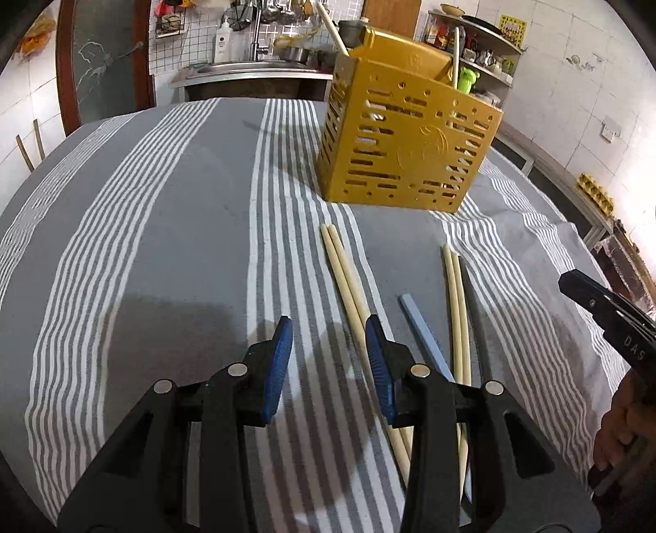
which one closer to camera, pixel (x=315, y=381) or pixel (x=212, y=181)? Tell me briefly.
pixel (x=315, y=381)
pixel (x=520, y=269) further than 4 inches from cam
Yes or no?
yes
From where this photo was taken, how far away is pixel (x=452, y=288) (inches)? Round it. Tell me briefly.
Estimated at 7 inches.
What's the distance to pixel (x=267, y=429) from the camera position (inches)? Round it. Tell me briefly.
Maybe 4 inches.
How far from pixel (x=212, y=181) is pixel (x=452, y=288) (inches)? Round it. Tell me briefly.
9 inches or so.
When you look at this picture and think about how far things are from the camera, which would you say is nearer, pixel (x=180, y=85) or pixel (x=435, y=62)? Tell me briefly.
Pixel (x=435, y=62) is closest.
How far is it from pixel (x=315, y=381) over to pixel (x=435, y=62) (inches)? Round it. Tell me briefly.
Looks like 12 inches.
